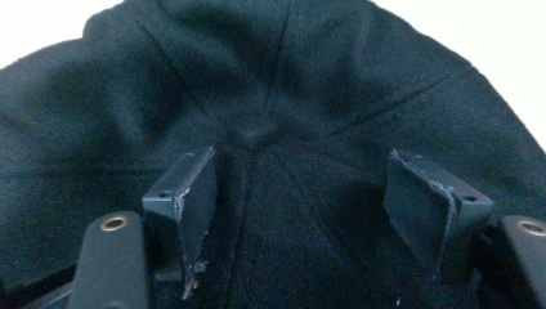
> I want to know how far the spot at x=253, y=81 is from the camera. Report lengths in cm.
approximately 11.9 centimeters
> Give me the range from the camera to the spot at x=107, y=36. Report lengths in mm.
approximately 97 millimeters
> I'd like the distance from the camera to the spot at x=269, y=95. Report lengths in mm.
approximately 123 millimeters
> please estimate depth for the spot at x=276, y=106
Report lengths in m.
approximately 0.124 meters
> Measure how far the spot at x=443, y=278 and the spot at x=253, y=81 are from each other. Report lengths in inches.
approximately 3.7 inches
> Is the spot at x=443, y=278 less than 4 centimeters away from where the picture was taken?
no
